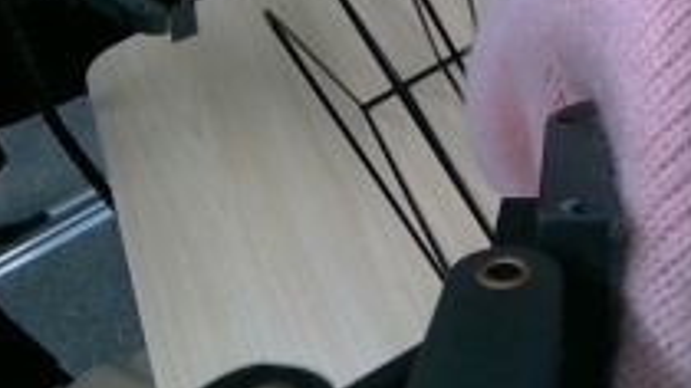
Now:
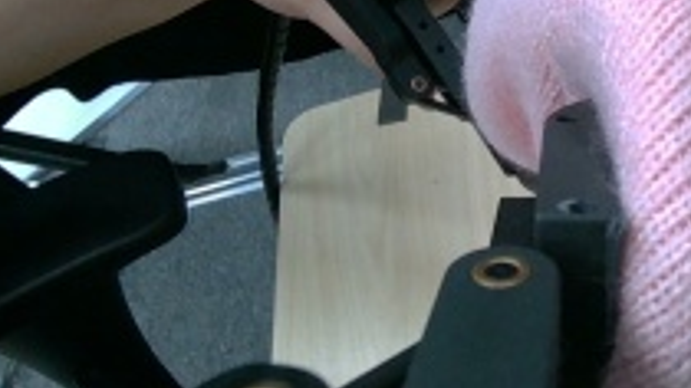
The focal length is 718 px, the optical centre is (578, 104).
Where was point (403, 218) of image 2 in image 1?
[212, 101]
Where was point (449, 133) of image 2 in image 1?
[238, 29]
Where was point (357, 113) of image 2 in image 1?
[151, 39]
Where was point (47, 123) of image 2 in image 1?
out of view
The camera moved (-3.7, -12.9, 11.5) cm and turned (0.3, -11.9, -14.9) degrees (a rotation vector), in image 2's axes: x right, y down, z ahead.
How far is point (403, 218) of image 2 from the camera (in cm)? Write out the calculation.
In image 1: (212, 101)
Lens distortion: small
Corrected for the turn = (212, 101) rotated by (-0.3, 11.9, 14.9) degrees = (394, 36)
Parallax in y = 36 - 218 = -182 px
Pixels from centre = 36 - 104 = -68 px
Depth = (focal length × move down - pixels from centre × move ahead) / parallax = (718 × (-12.9) - (-68) × 11.5) / (-182) = (-9262.2 - (-782)) / (-182) = -8480.2 / (-182) = 46.6 cm
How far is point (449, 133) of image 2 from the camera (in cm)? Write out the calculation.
In image 1: (238, 29)
Lens distortion: small
Corrected for the turn = (238, 29) rotated by (-0.3, 11.9, 14.9) degrees = (432, -23)
Parallax in y = -23 - 133 = -156 px
Pixels from centre = -23 - 104 = -127 px
Depth = (focal length × move down - pixels from centre × move ahead) / parallax = (718 × (-12.9) - (-127) × 11.5) / (-156) = (-9262.2 - (-1460.5)) / (-156) = -7801.7 / (-156) = 50.0 cm
